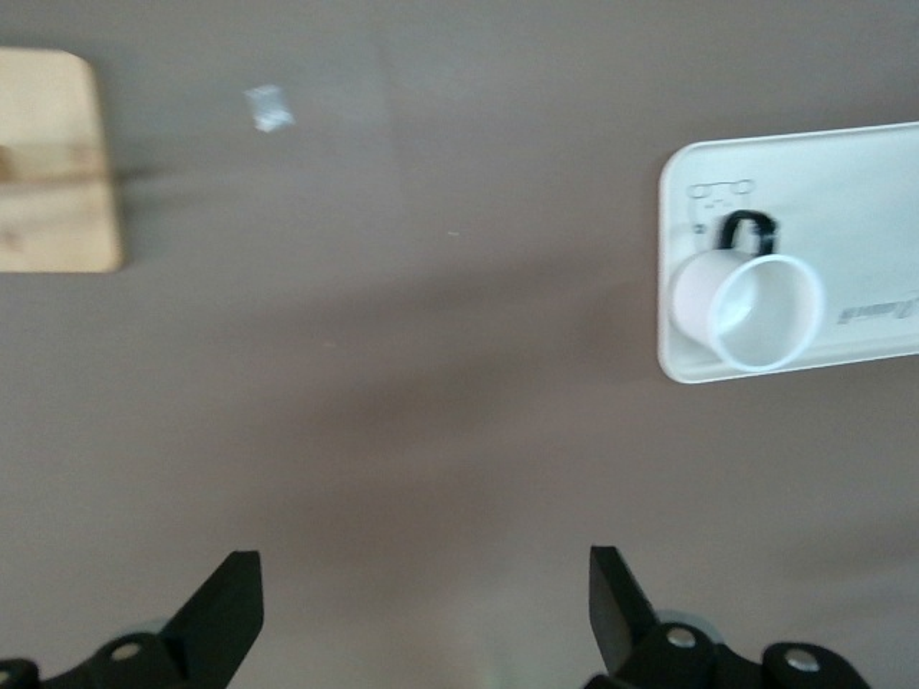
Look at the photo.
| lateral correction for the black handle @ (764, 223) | Right |
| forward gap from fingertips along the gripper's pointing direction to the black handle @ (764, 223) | 325 millimetres |
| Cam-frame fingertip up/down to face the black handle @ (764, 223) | Up |
